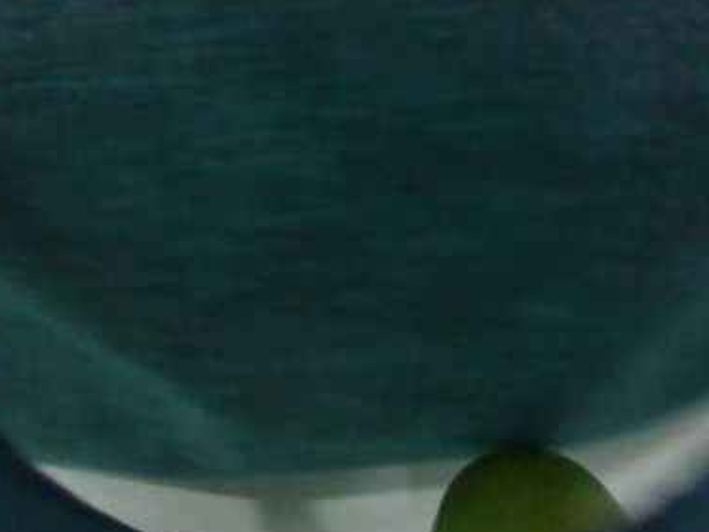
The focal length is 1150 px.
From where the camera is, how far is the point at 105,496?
272 mm

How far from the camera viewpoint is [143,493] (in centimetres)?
27.3

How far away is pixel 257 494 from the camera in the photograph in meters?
0.272

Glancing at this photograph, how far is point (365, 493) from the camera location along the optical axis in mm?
272
